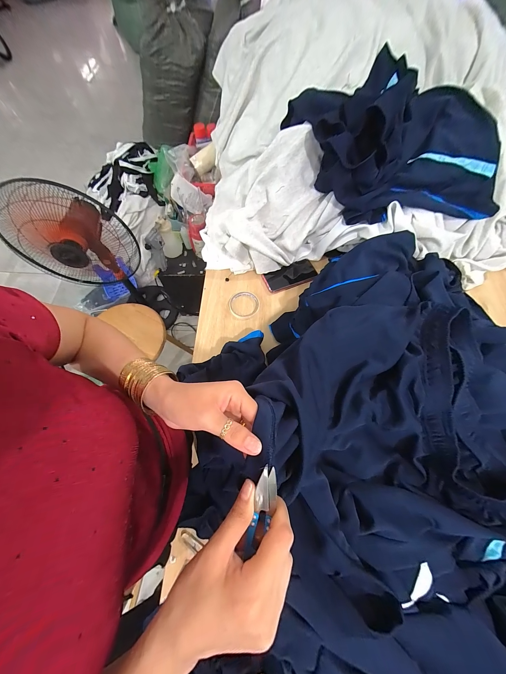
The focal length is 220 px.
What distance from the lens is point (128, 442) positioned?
198 millimetres

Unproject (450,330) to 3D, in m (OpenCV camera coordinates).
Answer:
(0.329, -0.011, 0.370)

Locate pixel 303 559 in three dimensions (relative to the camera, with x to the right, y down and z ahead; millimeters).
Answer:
(73, 322, 320)

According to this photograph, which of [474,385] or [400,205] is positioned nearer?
[474,385]

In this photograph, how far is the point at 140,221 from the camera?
1.386 m

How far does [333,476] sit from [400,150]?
29.54 inches

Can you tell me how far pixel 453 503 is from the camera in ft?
1.155

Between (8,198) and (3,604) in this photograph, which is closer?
(3,604)

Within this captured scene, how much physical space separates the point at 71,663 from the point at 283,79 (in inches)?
43.27

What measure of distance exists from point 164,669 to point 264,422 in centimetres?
18.5

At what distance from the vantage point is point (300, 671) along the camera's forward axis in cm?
31.5

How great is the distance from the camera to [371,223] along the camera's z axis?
606 mm

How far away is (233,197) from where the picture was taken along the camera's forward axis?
2.375 feet

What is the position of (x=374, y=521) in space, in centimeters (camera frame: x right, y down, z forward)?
(17.5, 26.6, 32.1)

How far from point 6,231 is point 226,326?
34.05 inches

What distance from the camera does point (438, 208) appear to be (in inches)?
23.32

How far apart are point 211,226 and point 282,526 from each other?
737 millimetres

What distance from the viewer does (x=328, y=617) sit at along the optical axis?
0.306 metres

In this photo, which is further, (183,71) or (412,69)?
(183,71)

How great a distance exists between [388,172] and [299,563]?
2.703ft

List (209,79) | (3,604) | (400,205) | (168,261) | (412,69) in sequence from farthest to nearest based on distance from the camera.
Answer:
(209,79)
(168,261)
(412,69)
(400,205)
(3,604)

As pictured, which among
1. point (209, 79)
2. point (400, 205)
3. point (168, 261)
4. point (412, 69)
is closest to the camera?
point (400, 205)

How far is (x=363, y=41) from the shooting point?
59.4cm
